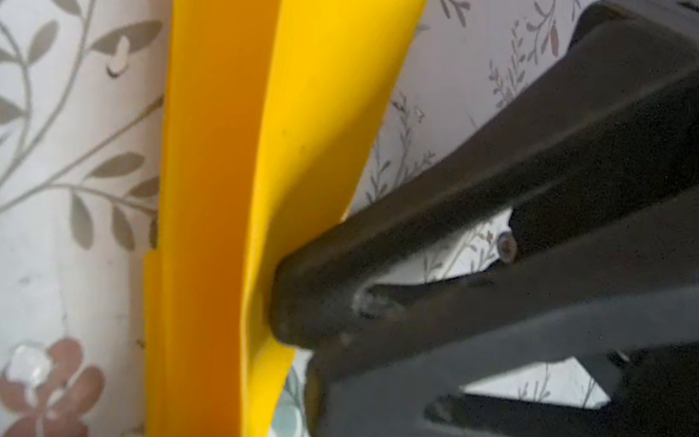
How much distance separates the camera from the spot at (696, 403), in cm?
10.1 centimeters

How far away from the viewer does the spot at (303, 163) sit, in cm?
10.2 centimeters

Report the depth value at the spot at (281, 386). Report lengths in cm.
10.8 centimeters

